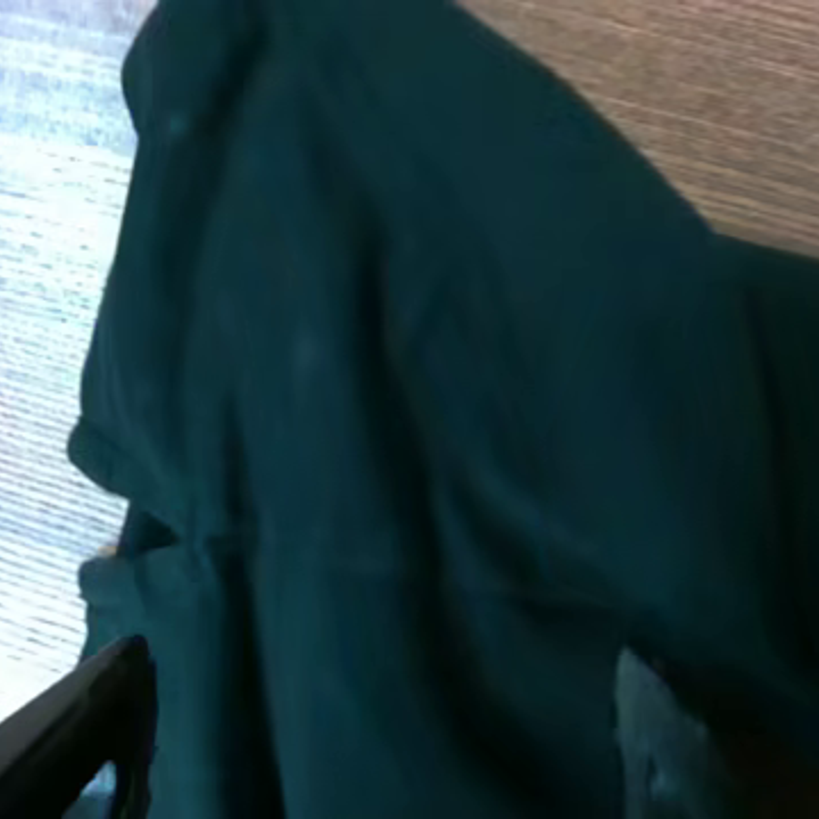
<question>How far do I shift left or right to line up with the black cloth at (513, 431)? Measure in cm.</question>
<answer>Just about 2.7 cm right.</answer>
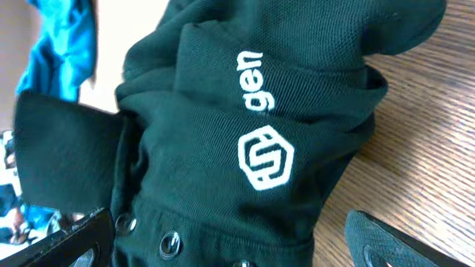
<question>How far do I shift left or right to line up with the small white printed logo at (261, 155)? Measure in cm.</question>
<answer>Just about 1.0 cm right.</answer>
